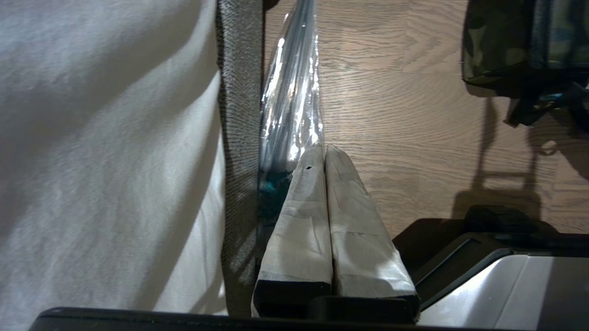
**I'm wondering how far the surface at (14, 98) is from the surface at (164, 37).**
3.4 inches or so.

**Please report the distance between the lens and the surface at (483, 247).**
13.2 inches, roughly.

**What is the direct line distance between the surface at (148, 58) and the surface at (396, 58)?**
Roughly 20.1 inches in a straight line.

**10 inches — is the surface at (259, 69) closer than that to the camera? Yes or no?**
no

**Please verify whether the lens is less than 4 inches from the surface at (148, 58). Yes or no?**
no

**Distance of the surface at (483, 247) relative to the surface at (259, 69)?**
Around 14.5 inches, point to point.

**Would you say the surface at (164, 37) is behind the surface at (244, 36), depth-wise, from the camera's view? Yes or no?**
no

